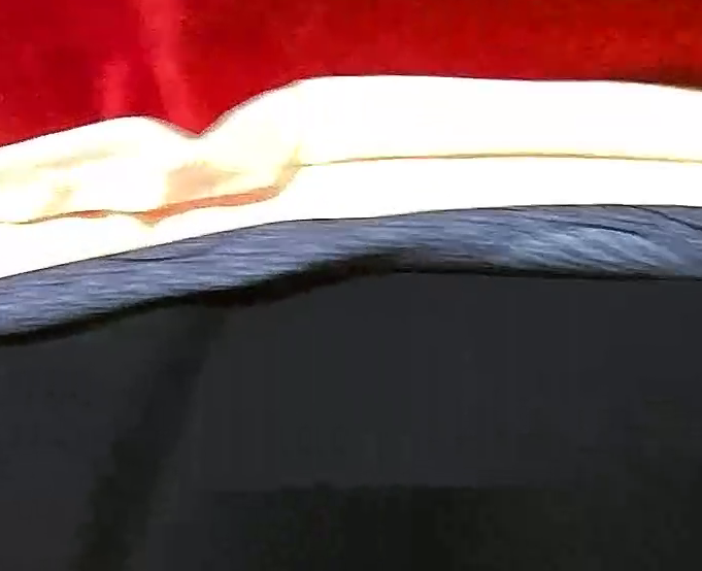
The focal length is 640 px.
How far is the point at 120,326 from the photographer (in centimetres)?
20.3

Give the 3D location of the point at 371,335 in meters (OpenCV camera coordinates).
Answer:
(0.006, 0.015, 0.198)

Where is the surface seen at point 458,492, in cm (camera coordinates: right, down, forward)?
(3.1, 5.7, 17.2)

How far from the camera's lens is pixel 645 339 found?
19.2 centimetres

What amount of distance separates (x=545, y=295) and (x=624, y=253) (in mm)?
34

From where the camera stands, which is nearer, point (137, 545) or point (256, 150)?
point (137, 545)

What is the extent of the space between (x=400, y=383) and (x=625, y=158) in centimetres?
12.0

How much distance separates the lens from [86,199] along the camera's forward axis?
0.23 meters

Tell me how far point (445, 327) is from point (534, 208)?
0.05 meters

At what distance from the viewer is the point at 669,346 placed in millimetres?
191

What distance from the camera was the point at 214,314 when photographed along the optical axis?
0.670 ft

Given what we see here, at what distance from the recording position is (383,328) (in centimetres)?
19.9

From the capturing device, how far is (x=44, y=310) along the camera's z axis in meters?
0.21

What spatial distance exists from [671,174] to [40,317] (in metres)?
0.23

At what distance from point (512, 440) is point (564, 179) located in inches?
3.71

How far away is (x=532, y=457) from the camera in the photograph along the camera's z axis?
176 mm

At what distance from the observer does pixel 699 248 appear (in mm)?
205

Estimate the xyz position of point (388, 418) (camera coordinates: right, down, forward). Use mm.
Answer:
(11, 39, 184)

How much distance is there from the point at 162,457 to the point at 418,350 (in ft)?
0.27
